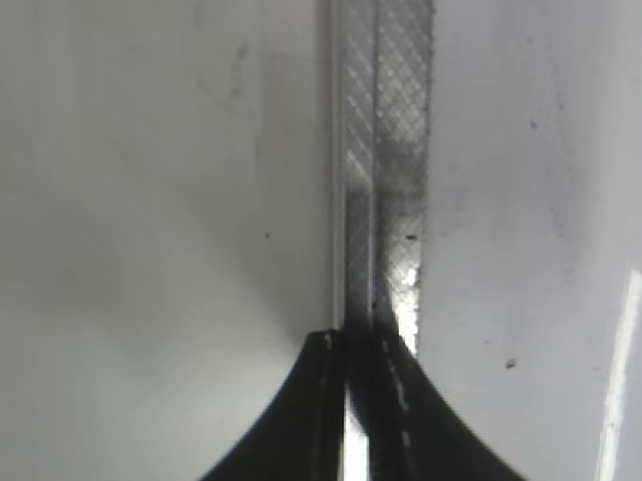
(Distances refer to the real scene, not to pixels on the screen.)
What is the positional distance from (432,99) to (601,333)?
65mm

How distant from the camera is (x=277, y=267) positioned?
0.117 metres

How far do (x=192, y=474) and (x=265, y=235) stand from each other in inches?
2.23

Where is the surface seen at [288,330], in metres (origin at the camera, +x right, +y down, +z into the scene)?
(-0.007, 0.019, 0.122)

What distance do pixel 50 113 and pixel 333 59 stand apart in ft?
0.164

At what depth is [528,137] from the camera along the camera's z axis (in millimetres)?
112

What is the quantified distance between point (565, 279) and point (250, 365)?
2.69 inches

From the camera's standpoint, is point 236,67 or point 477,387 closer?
point 236,67

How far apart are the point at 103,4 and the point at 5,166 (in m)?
0.033

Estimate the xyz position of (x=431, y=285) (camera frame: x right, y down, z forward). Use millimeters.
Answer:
(23, 9, 121)

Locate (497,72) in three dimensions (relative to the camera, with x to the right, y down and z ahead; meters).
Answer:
(0.033, -0.031, 0.108)

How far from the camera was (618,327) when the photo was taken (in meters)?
0.129

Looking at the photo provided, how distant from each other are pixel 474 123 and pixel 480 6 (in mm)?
21

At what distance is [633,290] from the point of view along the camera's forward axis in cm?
12.6

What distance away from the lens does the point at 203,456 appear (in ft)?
0.425

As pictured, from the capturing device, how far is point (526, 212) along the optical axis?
11.7 cm

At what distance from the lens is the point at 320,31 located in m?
0.102

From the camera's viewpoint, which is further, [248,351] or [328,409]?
[248,351]

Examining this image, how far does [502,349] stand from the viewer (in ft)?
0.417

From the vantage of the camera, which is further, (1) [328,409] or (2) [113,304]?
(2) [113,304]

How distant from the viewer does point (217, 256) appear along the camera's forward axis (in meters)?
0.115
